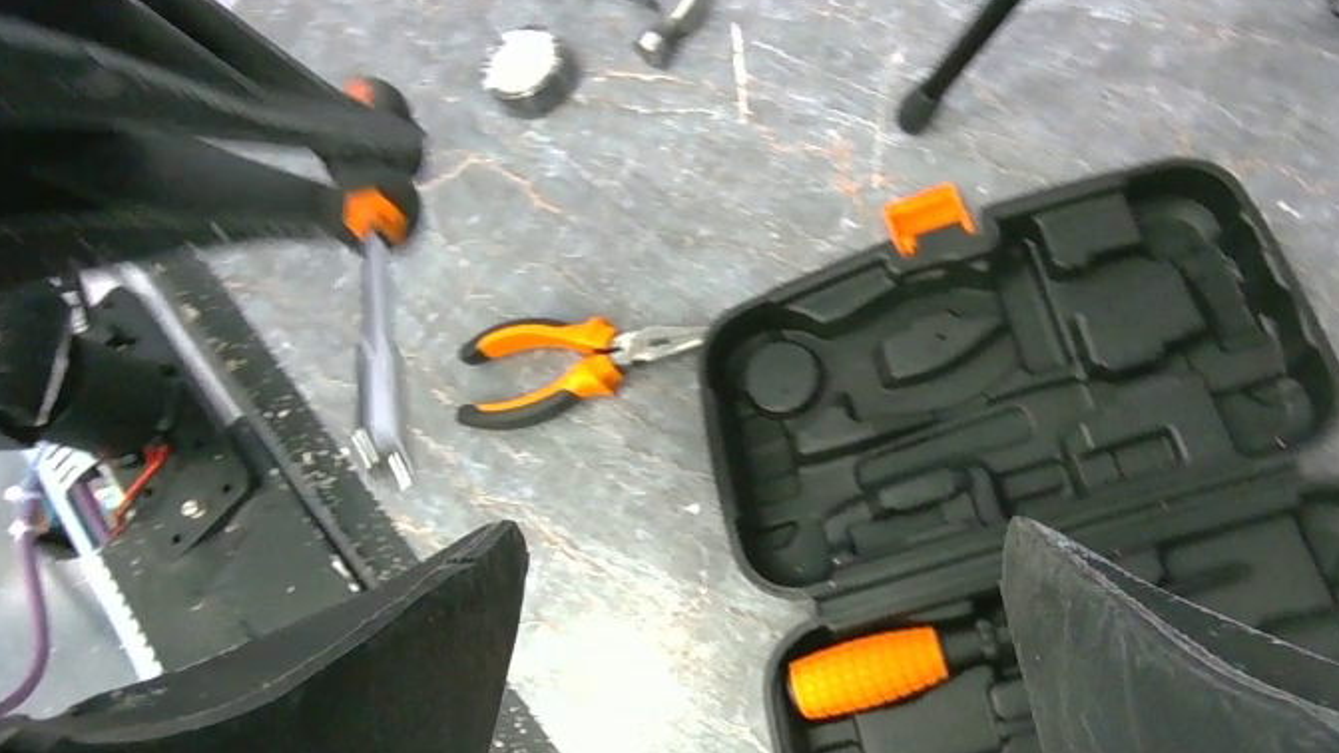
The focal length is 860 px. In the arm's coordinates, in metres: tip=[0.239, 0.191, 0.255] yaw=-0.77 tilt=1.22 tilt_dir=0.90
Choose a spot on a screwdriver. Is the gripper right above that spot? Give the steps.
Screwdriver: pixel (875, 670)
Where the gripper would land: (898, 647)
Error right in the picture ~ -0.009 m
Error up in the picture ~ -0.009 m
Picture right, in the arm's axes = (cos(yaw), sin(yaw)) = (cos(-0.77), sin(-0.77)) = (0.718, -0.696)
Picture up, in the arm's axes = (-sin(yaw), cos(yaw)) = (0.696, 0.718)
Move = error right * picture right + error up * picture up = -0.009 * (0.718, -0.696) + (-0.009) * (0.696, 0.718) = (-0.013, 0.000) m
New position = tip + move = (0.239, 0.191) + (-0.013, 0.000) = (0.226, 0.191) m
Length of the move = sqrt((-0.013)**2 + 0.000**2) = 0.013 m
Lined up (within 0.02 m)? 0.013 < 0.02, so yes
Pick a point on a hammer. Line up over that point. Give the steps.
Hammer: pixel (676, 2)
Where the gripper would land: (898, 647)
Error right in the picture ~ -0.111 m
Error up in the picture ~ 0.364 m
Picture right, in the arm's axes = (cos(yaw), sin(yaw)) = (cos(-0.77), sin(-0.77)) = (0.718, -0.696)
Picture up, in the arm's axes = (-sin(yaw), cos(yaw)) = (0.696, 0.718)
Move = error right * picture right + error up * picture up = -0.111 * (0.718, -0.696) + 0.364 * (0.696, 0.718) = (0.174, 0.339) m
New position = tip + move = (0.239, 0.191) + (0.174, 0.339) = (0.413, 0.530) m
Length of the move = sqrt(0.174**2 + 0.339**2) = 0.381 m
Lined up before moving (within 0.02 m)? 0.381 >= 0.02, so no
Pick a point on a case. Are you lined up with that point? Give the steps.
Case: pixel (1057, 365)
Where the gripper would land: (898, 647)
Error right in the picture ~ 0.075 m
Error up in the picture ~ 0.124 m
Picture right, in the arm's axes = (cos(yaw), sin(yaw)) = (cos(-0.77), sin(-0.77)) = (0.718, -0.696)
Picture up, in the arm's axes = (-sin(yaw), cos(yaw)) = (0.696, 0.718)
Move = error right * picture right + error up * picture up = 0.075 * (0.718, -0.696) + 0.124 * (0.696, 0.718) = (0.140, 0.037) m
New position = tip + move = (0.239, 0.191) + (0.140, 0.037) = (0.379, 0.228) m
Length of the move = sqrt(0.140**2 + 0.037**2) = 0.145 m
Lined up (within 0.02 m)? 0.145 >= 0.02, so no
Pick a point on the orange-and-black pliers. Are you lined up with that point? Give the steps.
Orange-and-black pliers: pixel (612, 347)
Where the gripper would land: (898, 647)
Error right in the picture ~ -0.140 m
Error up in the picture ~ 0.155 m
Picture right, in the arm's axes = (cos(yaw), sin(yaw)) = (cos(-0.77), sin(-0.77)) = (0.718, -0.696)
Picture up, in the arm's axes = (-sin(yaw), cos(yaw)) = (0.696, 0.718)
Move = error right * picture right + error up * picture up = -0.140 * (0.718, -0.696) + 0.155 * (0.696, 0.718) = (0.007, 0.209) m
New position = tip + move = (0.239, 0.191) + (0.007, 0.209) = (0.246, 0.400) m
Length of the move = sqrt(0.007**2 + 0.209**2) = 0.209 m
Lined up (within 0.02 m)? 0.209 >= 0.02, so no
